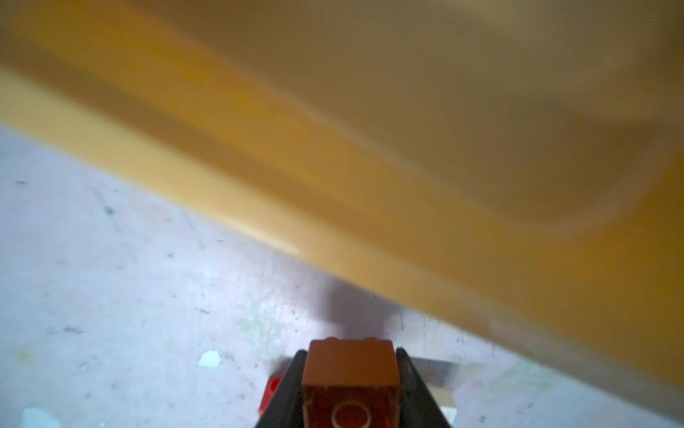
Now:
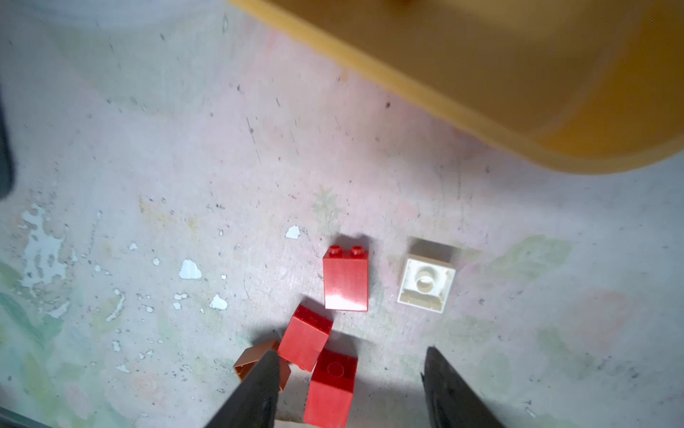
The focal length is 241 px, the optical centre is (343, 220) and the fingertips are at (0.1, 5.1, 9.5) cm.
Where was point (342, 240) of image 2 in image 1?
[289, 364]
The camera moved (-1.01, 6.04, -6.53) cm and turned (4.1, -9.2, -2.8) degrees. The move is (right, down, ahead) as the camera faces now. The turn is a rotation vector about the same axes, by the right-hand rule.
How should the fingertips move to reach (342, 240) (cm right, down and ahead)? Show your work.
Match in image 1: (289, 364)
Lens distortion: small
With the camera's turn undone = (289, 364) rotated by (-4.1, 9.2, 2.8) degrees = (320, 382)
Parallax in y = 382 - 240 = 142 px
Pixels from centre = 382 - 220 = 162 px
Depth = (focal length * move down - pixels from centre * move ahead) / parallax = (241 * 6.04 - 162 * (-6.53)) / 142 = (1455.64 - (-1057.86)) / 142 = 2513.5 / 142 = 17.7 cm
Right of the camera = (x - centre x) * depth / focal length = (342 - 343) * 17.7 / 241 = -0.1 cm
Down from the camera = (y - centre y) * depth / focal length = (240 - 220) * 17.7 / 241 = 1.5 cm
From the fingertips = (right, down, depth) - fingertips = (-0.1, 1.5, 17.7) - (0.1, 5.1, 9.5) = (-0.2, -3.6, 8.2) cm
Would the fingertips close on that exact spot? no
